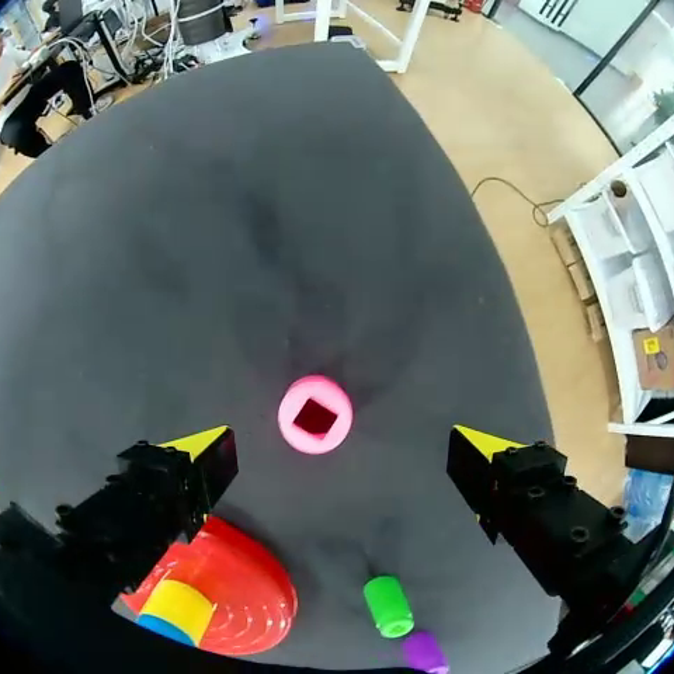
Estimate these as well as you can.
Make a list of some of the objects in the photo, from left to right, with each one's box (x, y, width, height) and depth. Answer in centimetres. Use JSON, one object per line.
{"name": "pink cylinder block", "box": [278, 375, 74, 80], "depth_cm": 13.3}
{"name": "cardboard box", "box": [550, 223, 31, 44], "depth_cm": 104.1}
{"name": "cardboard box", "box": [567, 261, 28, 41], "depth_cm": 101.1}
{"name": "cardboard box", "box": [586, 302, 21, 41], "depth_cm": 97.9}

